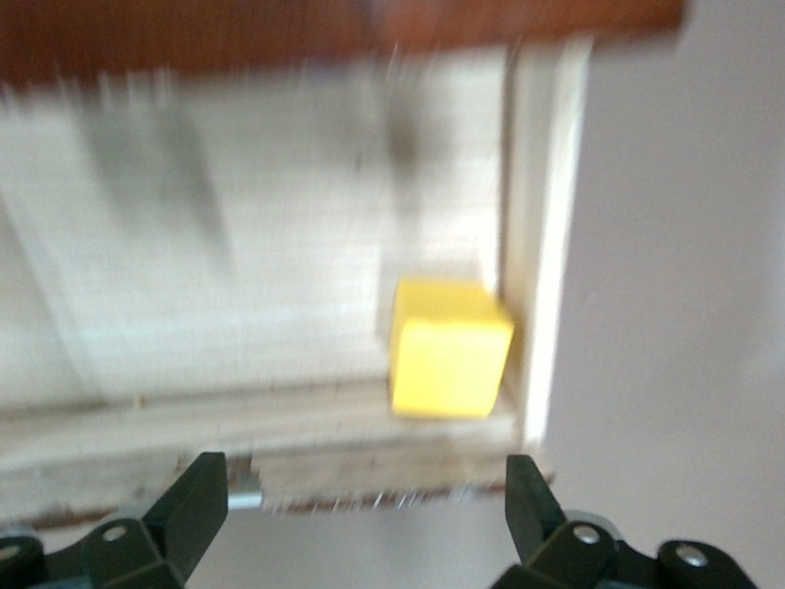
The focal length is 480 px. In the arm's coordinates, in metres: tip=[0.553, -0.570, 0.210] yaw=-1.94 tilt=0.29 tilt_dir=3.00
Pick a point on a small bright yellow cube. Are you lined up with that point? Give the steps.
Small bright yellow cube: at (450, 338)
Where the gripper would land: (363, 323)
Error right in the image ≈ 0.043 m
Error up in the image ≈ 0.013 m (as if seen from straight overhead; perspective puts the point's pixel below the landing spot)
Image right, in the arm's axes = (cos(yaw), sin(yaw)) = (cos(-1.94), sin(-1.94)) = (-0.361, -0.933)
Image up, in the arm's axes = (-sin(yaw), cos(yaw)) = (0.933, -0.361)
Move = error right · image right + error up · image up = 0.043 · (-0.361, -0.933) + 0.013 · (0.933, -0.361) = (-0.003, -0.045) m
Target = tip + move = (0.553, -0.570) + (-0.003, -0.045) = (0.550, -0.615) m
Distance to move = √((-0.003)² + (-0.045)²) = 0.045 m
Lined up (within 0.02 m)? 0.045 ≥ 0.02, so no
